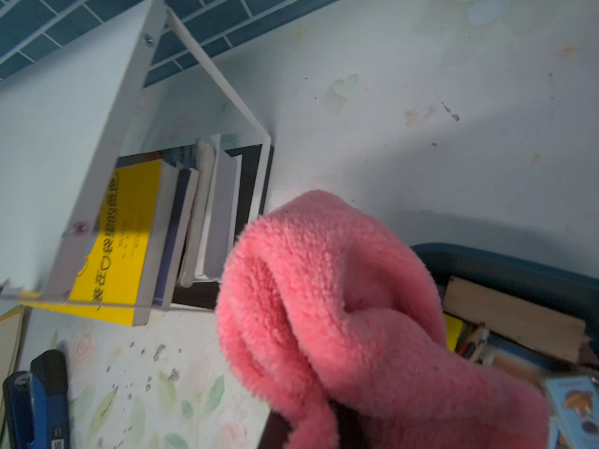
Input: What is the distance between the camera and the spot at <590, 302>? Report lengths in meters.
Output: 0.138 m
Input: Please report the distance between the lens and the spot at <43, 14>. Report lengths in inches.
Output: 18.0 in
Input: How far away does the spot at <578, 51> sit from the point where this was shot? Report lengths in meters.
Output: 0.229 m
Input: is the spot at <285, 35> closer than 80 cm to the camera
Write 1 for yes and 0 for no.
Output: 1
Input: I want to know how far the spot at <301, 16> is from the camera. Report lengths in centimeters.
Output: 42.6 cm
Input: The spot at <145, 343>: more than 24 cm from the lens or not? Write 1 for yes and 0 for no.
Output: 1
